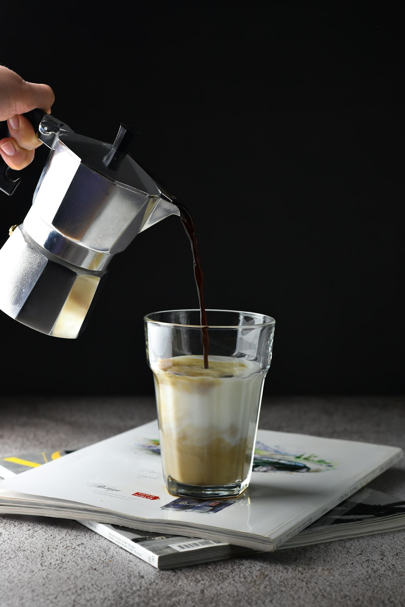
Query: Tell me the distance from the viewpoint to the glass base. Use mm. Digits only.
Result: 626
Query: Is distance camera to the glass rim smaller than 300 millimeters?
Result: Nope.
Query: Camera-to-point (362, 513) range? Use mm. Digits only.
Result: 631
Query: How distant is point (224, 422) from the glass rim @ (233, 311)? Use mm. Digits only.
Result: 85
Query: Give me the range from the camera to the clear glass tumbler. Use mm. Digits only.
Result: 611
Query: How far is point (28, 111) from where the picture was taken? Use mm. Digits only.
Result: 631
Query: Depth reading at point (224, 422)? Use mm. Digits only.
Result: 618
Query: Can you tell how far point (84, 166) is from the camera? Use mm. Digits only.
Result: 579
